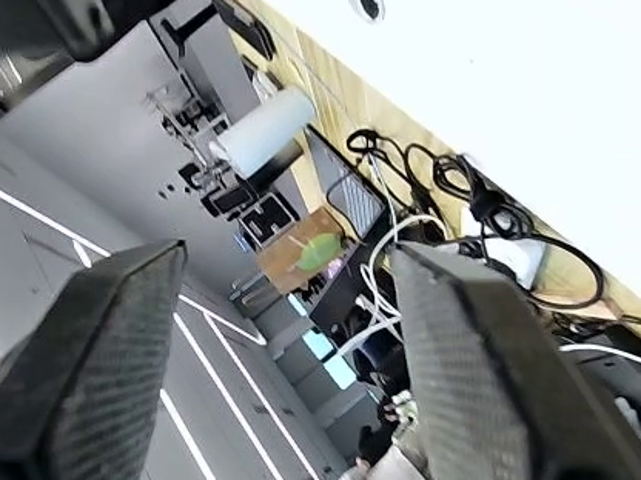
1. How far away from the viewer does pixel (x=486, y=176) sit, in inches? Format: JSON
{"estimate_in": 19.1}
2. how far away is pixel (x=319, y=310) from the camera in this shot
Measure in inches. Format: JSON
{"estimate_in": 31.6}
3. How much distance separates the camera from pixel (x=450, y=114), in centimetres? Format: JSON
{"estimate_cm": 45.6}
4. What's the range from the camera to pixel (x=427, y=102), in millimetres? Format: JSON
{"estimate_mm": 475}
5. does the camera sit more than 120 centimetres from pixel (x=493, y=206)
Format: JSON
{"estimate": false}
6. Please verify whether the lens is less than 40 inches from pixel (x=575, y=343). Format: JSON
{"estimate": true}
